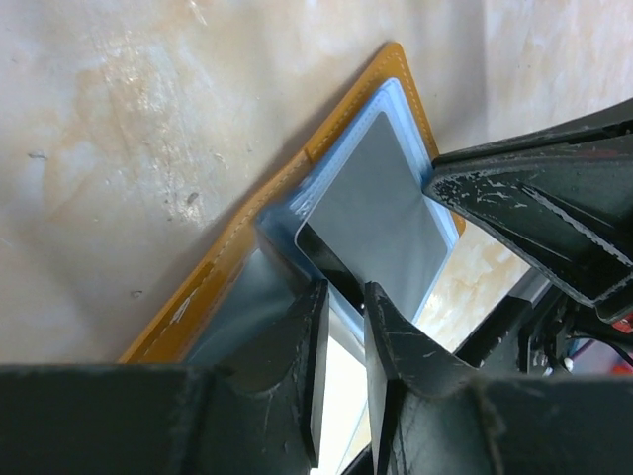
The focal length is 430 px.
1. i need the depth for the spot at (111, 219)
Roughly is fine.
10 centimetres
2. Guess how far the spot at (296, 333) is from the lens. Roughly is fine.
10 centimetres
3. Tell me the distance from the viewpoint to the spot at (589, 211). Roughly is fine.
15 centimetres
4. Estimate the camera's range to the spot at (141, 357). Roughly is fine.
12 centimetres
